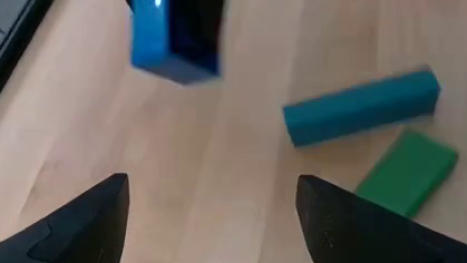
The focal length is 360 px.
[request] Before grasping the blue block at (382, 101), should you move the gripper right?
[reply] yes
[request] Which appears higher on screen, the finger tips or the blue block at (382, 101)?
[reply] the blue block at (382, 101)
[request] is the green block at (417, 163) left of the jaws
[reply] no
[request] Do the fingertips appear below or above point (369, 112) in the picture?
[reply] below
